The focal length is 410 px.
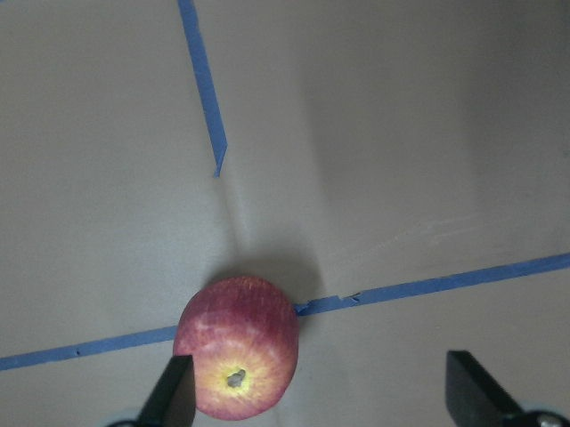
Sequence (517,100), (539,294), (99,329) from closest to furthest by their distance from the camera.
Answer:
(517,100) < (539,294) < (99,329)

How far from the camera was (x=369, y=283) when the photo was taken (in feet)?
0.890

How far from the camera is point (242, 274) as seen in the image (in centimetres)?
27.6

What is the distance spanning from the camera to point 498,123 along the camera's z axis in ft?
0.808

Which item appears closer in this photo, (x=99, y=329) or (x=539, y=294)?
(x=539, y=294)

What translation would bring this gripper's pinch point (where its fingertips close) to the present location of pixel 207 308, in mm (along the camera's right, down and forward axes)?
(-56, -6, 67)

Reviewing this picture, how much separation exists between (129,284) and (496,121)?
0.256m

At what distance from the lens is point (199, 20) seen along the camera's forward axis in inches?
9.62

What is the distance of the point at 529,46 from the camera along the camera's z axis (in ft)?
0.777

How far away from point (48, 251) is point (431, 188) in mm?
256

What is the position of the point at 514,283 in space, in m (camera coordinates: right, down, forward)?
(0.147, 0.044, 0.266)

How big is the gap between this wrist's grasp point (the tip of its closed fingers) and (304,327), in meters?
0.122

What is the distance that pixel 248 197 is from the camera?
0.264m

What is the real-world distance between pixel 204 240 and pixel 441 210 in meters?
0.153

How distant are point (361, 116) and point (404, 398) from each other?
0.636 feet

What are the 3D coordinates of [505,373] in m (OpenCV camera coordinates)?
(0.149, 0.107, 0.279)

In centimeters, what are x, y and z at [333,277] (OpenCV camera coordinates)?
(3.1, 4.1, 27.2)

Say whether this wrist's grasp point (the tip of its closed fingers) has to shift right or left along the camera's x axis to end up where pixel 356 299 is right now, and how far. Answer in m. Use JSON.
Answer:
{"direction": "right", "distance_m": 0.035}

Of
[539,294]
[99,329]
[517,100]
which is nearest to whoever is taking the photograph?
[517,100]

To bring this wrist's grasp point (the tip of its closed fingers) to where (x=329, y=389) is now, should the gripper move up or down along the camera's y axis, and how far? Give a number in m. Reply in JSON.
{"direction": "down", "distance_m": 0.064}

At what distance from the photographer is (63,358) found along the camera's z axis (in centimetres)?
29.6

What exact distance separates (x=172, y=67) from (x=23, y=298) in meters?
0.192

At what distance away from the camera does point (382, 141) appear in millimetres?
252

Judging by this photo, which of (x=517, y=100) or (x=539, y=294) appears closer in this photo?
(x=517, y=100)

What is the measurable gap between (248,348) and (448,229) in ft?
0.471

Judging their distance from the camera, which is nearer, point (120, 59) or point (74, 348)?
point (120, 59)

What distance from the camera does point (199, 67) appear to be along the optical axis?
0.249 m
